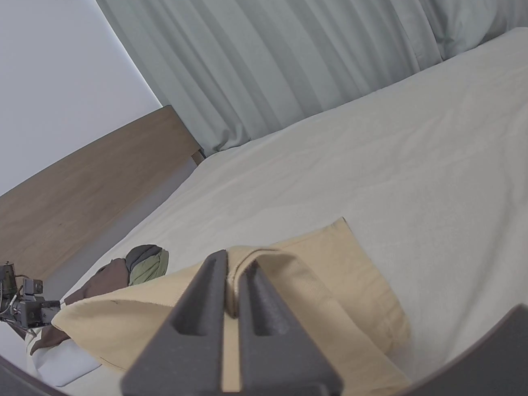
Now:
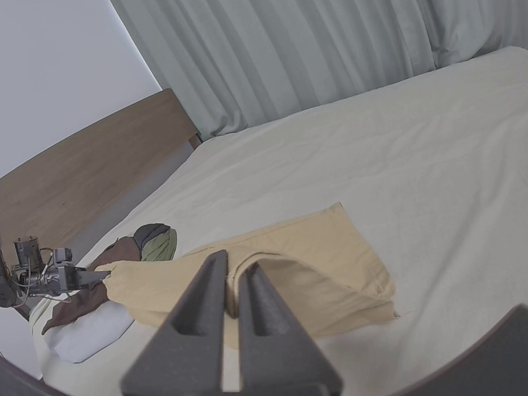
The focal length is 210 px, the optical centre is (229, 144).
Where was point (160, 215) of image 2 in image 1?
[155, 236]
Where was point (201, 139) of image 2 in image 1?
[204, 155]
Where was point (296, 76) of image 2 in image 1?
[296, 83]
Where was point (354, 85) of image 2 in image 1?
[357, 86]
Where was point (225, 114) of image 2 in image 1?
[227, 128]
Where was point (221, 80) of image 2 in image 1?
[220, 93]
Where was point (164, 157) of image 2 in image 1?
[165, 174]
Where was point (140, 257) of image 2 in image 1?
[128, 281]
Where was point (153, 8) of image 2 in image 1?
[149, 26]
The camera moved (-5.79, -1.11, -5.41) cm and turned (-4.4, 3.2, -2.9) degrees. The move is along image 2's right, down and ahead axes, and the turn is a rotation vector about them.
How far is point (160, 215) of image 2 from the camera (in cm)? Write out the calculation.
Same point in image 1: (155, 236)
Lens distortion: too large to triangulate
Estimated depth ≈ 78.0 cm
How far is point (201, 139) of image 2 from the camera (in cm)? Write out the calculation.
Same point in image 1: (204, 155)
Lens distortion: small
Corrected for the turn = (204, 155) rotated by (4.4, -3.2, 2.9) degrees = (192, 137)
Disparity in x = 192 − 201 = -9 px, too small to triangulate
Estimated depth ≈ 154.3 cm
